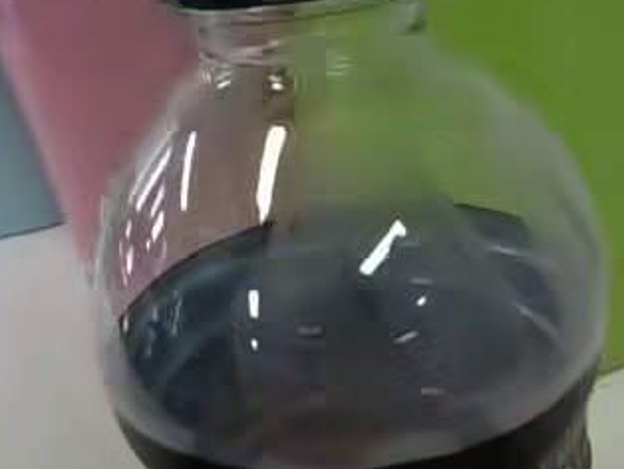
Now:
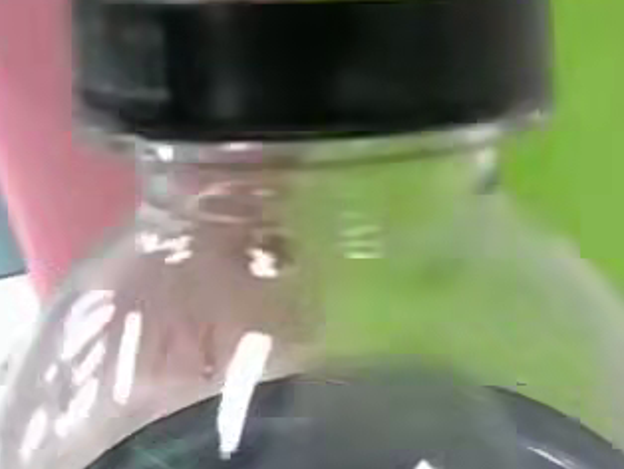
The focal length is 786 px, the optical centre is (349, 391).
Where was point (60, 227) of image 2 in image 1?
[94, 177]
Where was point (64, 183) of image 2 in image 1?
[96, 138]
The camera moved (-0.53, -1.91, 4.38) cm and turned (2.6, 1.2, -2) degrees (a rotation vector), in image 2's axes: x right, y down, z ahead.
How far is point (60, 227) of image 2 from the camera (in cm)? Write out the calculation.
Same point in image 1: (94, 177)
Lens distortion: small
Without the rotation = (94, 177) rotated by (-2.6, -1.2, 2) degrees = (86, 205)
Parallax in x = 86 - 60 = 26 px
Pixels from centre = 86 - 349 = -263 px
Depth = (focal length * move right - pixels from centre * move ahead) / parallax = (786 * (-0.53) - (-263) * 4.38) / 26 = (-416.58 - (-1151.94)) / 26 = 735.36 / 26 = 28.3 cm
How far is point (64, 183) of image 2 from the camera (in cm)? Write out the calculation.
Same point in image 1: (96, 138)
Lens distortion: small
Without the rotation = (96, 138) rotated by (-2.6, -1.2, 2) degrees = (90, 166)
Parallax in x = 90 - 64 = 26 px
Pixels from centre = 90 - 349 = -259 px
Depth = (focal length * move right - pixels from centre * move ahead) / parallax = (786 * (-0.53) - (-259) * 4.38) / 26 = (-416.58 - (-1134.42)) / 26 = 717.84 / 26 = 27.6 cm
